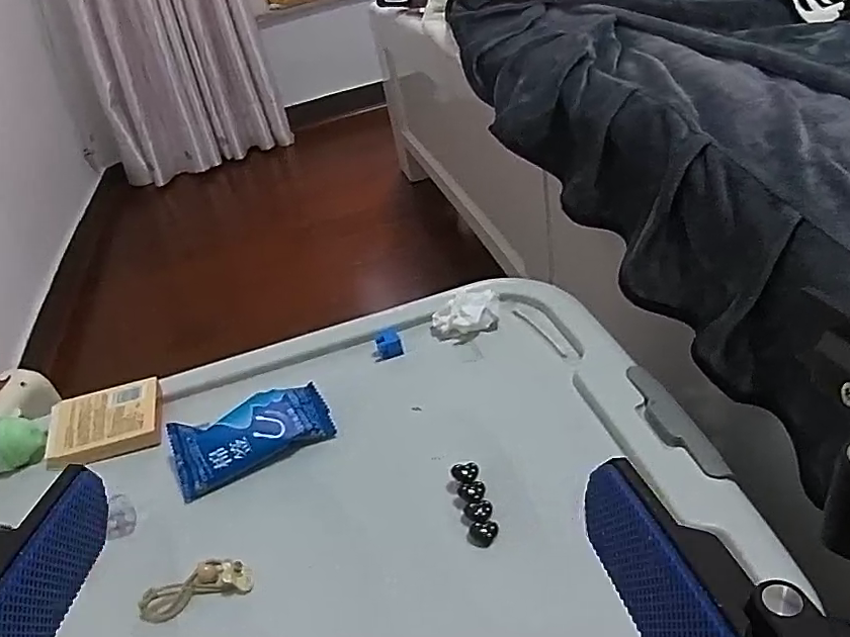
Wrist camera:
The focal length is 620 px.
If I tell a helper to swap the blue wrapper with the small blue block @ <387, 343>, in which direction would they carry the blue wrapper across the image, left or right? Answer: right
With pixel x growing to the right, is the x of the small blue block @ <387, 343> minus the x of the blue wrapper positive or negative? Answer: positive
